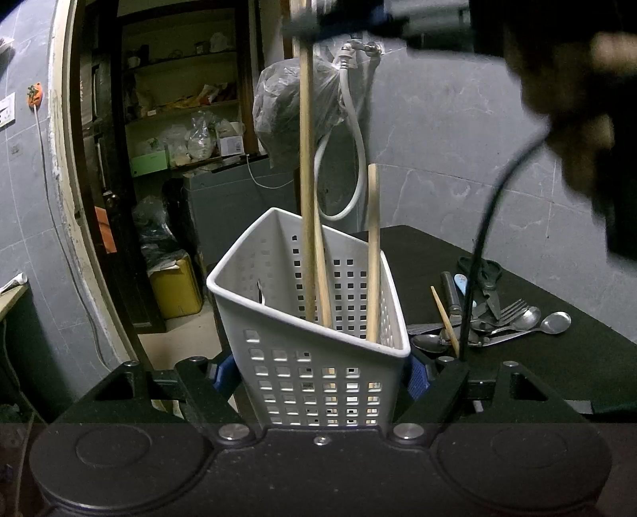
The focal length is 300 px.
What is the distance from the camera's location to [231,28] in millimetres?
1445

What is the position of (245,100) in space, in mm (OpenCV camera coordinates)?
(-516, -1153, 1664)

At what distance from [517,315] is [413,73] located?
55.1 cm

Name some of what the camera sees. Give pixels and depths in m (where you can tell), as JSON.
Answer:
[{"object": "grey plastic bag", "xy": [286, 115], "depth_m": 0.596}, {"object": "table", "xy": [557, 358], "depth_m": 0.265}, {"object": "basket", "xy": [319, 366]}]

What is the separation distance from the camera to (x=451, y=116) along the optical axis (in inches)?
19.43

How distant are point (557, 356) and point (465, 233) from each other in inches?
13.56

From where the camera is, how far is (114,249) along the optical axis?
4.340 feet

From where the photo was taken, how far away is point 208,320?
1641 millimetres

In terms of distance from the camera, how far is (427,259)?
53.1cm

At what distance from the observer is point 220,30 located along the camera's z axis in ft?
4.698

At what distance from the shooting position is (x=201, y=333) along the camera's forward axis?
60.76 inches

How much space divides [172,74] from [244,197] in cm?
129.6

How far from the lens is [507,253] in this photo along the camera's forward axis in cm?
47.0

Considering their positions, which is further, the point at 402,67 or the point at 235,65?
the point at 235,65

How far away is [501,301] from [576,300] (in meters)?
0.143

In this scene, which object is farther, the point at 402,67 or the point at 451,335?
the point at 402,67

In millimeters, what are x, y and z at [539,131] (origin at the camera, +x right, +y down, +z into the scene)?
(338, -228, 336)
